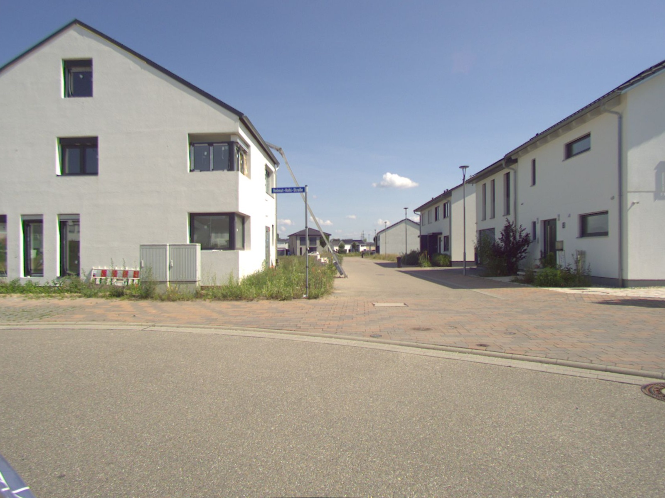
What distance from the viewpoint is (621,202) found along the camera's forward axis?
13651mm

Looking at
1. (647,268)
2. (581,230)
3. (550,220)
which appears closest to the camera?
(647,268)

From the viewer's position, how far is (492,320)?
789 cm

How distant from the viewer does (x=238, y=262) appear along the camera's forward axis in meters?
14.7

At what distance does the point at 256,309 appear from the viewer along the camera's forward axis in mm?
9114

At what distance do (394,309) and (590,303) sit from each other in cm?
491

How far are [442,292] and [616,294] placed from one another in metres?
4.68

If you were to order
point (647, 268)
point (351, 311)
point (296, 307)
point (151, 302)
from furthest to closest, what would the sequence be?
1. point (647, 268)
2. point (151, 302)
3. point (296, 307)
4. point (351, 311)

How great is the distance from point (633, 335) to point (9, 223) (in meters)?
18.6

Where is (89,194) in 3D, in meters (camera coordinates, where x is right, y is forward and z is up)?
(-8.87, 14.77, 1.95)

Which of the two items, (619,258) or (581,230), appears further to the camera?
(581,230)

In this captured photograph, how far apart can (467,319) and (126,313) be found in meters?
6.97

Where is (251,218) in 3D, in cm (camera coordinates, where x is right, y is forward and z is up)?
(-330, 1668, 122)

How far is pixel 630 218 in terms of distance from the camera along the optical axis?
531 inches

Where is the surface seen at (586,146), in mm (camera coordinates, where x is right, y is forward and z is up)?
(11277, 18934, 4443)

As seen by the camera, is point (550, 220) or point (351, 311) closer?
point (351, 311)

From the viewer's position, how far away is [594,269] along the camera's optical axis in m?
15.2

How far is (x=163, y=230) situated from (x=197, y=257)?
4.71 metres

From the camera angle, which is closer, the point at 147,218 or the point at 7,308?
the point at 7,308

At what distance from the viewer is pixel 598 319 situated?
26.0 feet

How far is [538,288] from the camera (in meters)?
13.8

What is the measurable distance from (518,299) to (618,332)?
4071 millimetres

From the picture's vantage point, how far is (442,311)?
8886mm
